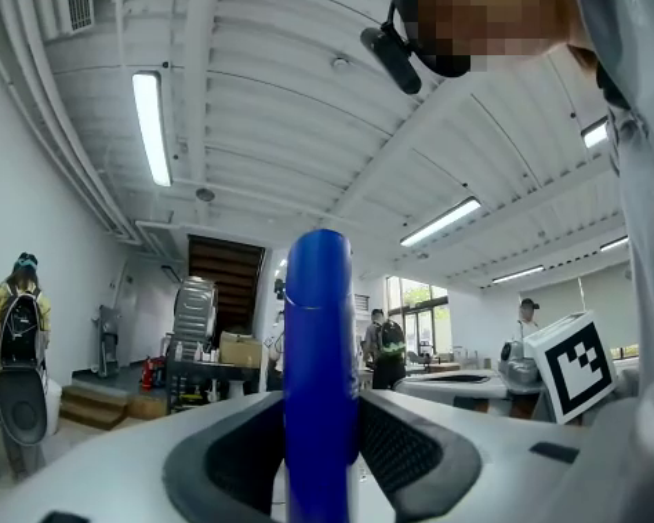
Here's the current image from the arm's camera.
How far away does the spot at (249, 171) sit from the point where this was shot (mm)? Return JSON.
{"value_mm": 2109}
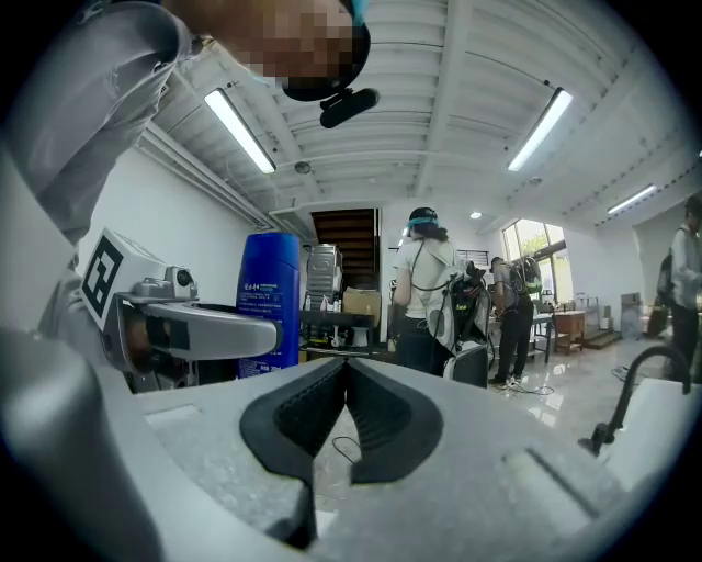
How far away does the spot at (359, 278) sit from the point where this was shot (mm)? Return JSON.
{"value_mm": 4137}
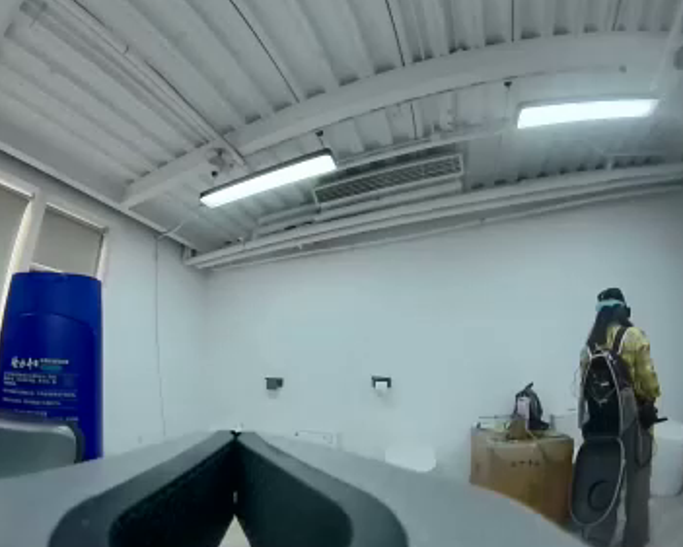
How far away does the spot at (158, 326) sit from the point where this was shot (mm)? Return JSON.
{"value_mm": 2725}
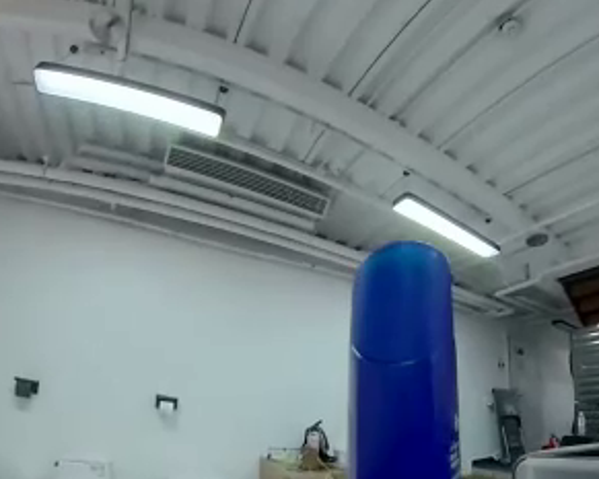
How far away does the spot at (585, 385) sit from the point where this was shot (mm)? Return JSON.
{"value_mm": 1953}
